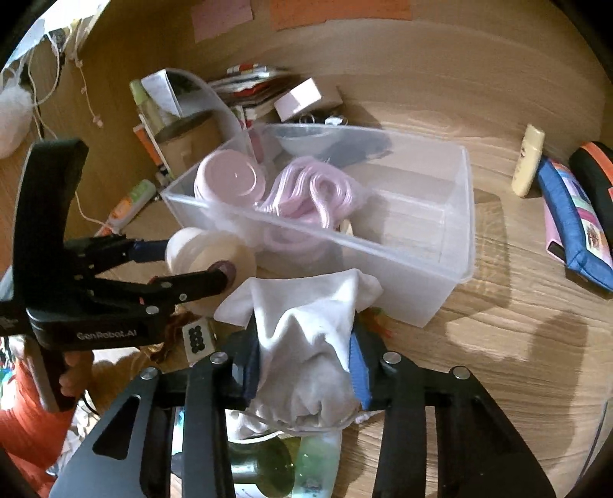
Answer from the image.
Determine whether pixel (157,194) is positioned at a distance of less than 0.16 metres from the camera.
nope
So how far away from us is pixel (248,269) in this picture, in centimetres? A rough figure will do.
18 centimetres
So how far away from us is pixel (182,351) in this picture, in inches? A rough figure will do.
7 inches
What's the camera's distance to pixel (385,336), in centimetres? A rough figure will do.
15 centimetres
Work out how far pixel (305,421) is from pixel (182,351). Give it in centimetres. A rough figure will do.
13 centimetres
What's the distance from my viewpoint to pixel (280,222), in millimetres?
135 millimetres
